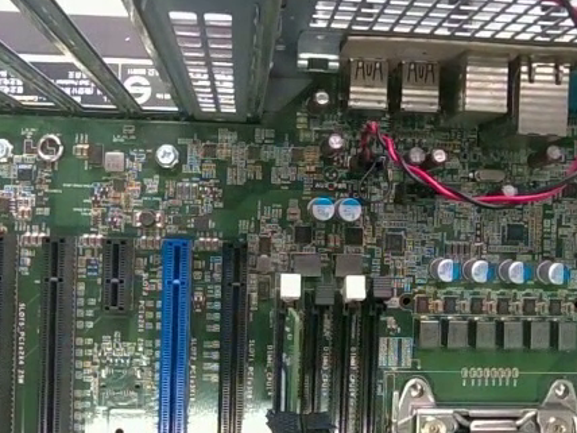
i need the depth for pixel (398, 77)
186 mm.
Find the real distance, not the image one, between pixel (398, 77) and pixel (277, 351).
106 mm.
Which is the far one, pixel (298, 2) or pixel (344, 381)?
Pixel (344, 381).
